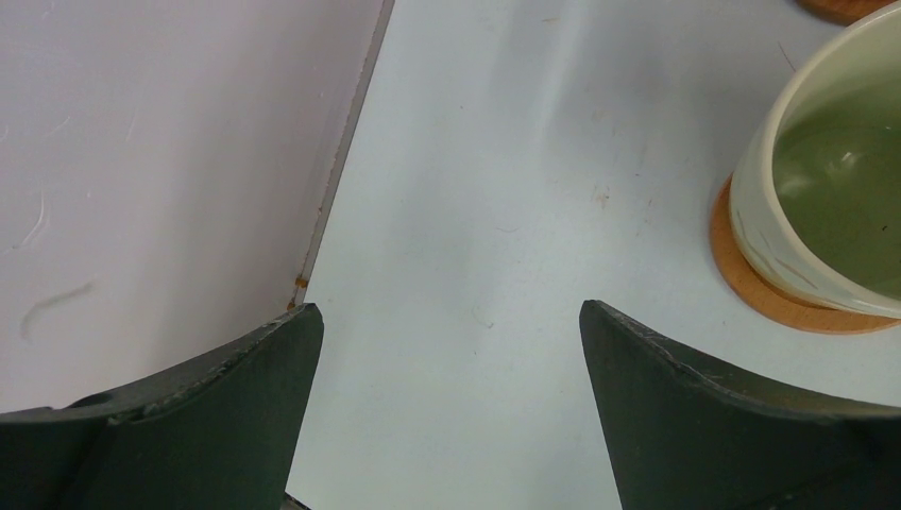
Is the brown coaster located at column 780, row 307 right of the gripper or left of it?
It's right for the brown coaster located at column 780, row 307.
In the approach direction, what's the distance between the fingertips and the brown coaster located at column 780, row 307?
Approx. 29 mm.
